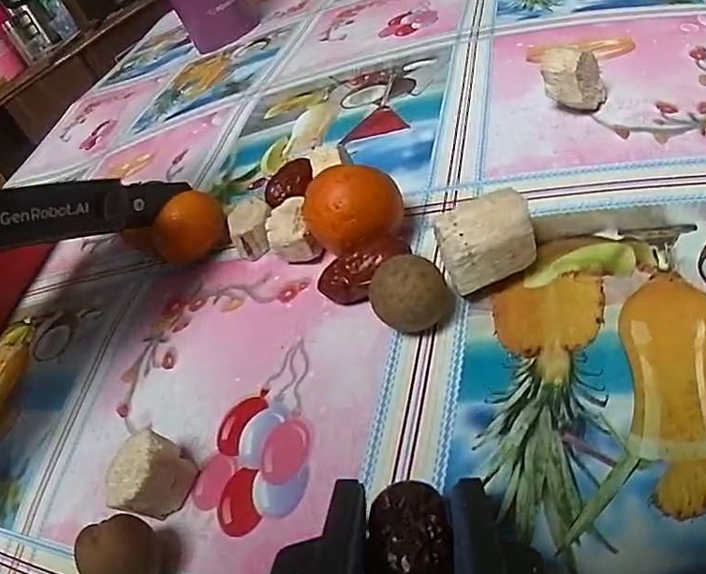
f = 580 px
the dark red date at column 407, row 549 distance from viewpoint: 104 millimetres
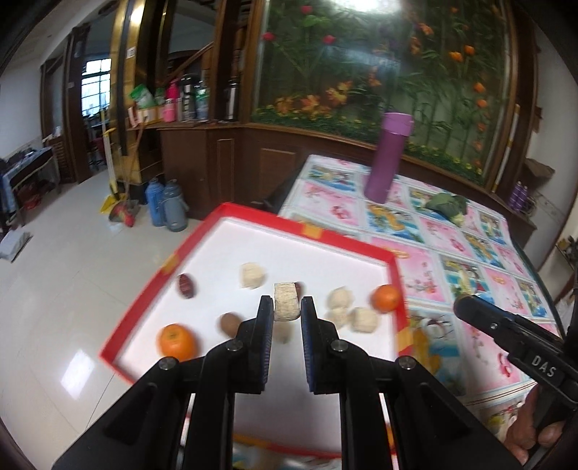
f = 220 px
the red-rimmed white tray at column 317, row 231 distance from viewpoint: 295 millimetres
